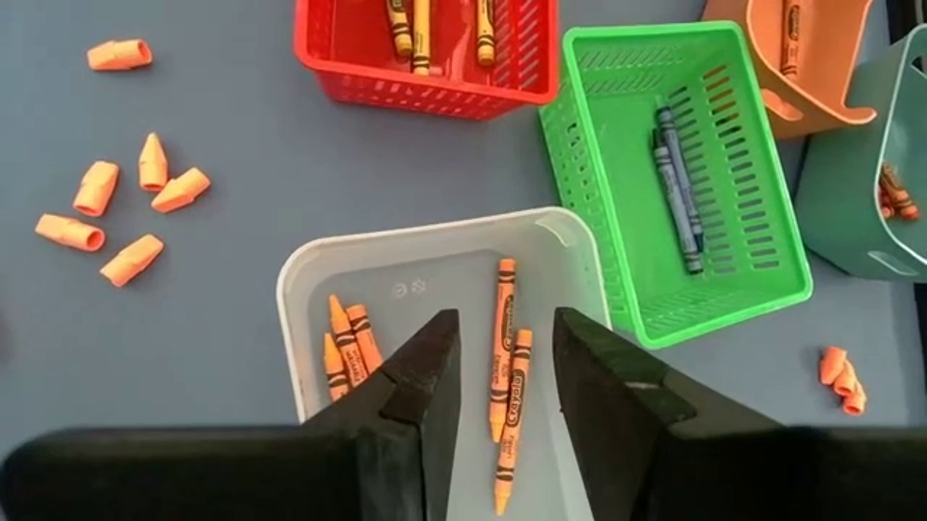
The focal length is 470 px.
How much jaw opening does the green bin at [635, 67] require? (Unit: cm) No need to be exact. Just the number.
11
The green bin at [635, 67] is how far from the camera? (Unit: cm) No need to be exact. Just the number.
26
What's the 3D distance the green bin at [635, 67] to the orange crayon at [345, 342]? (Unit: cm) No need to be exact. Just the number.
21
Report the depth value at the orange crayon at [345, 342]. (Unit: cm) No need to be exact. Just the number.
22
